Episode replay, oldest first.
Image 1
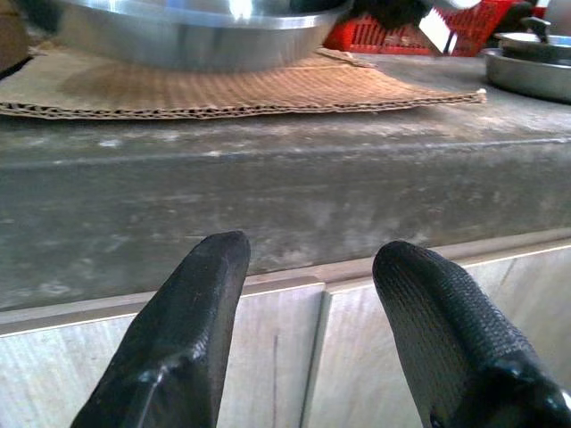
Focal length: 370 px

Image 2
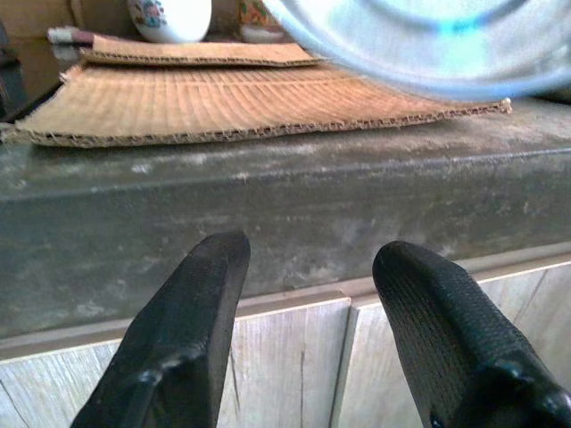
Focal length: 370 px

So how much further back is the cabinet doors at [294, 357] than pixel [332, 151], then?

55 mm

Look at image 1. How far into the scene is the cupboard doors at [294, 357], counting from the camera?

261 mm

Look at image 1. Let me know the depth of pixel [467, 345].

60 mm

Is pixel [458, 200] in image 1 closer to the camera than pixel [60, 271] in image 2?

no

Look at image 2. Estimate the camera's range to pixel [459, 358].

60 mm

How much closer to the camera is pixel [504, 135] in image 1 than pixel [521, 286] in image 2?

52 mm

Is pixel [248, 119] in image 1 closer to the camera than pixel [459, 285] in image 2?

no

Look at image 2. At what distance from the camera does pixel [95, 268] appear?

163 mm

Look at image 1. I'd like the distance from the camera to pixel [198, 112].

174 mm

